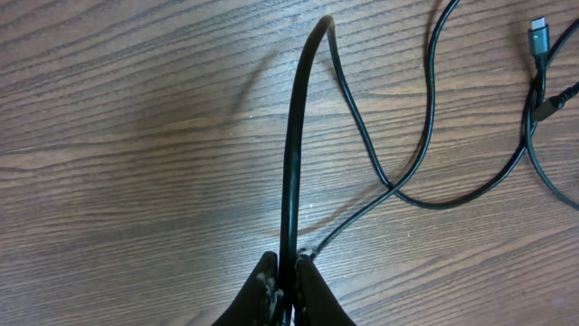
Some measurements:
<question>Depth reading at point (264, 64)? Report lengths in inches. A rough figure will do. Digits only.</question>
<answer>8</answer>
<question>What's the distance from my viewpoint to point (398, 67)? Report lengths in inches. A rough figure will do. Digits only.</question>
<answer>9</answer>
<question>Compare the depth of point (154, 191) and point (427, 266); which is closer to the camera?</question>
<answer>point (154, 191)</answer>
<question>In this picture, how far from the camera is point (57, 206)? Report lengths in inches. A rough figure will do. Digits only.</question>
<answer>8</answer>
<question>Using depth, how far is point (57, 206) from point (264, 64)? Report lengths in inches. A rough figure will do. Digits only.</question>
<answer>7</answer>
